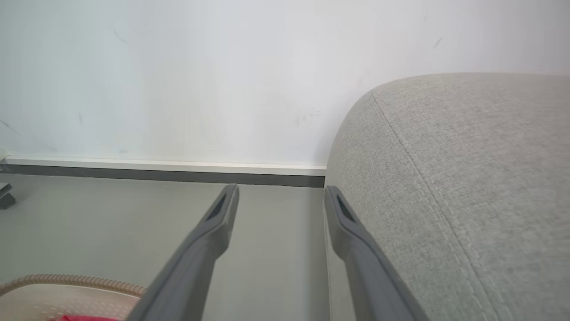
Operator: Range to the seat at (468,178)? No need to be exact.
Robot: 0.13 m
Operator: Need the closer of the pale wall at (177,67) and the point at (416,95) to the camera.
Robot: the point at (416,95)
Operator: hey which is further back, the point at (454,51) or the point at (354,224)
Robot: the point at (454,51)
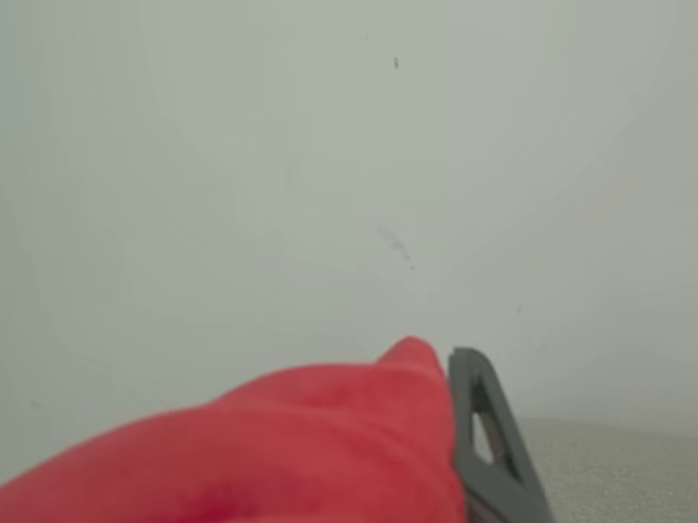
Operator: Range to the point at (554,24)? No need to be exact.
Robot: 0.59 m
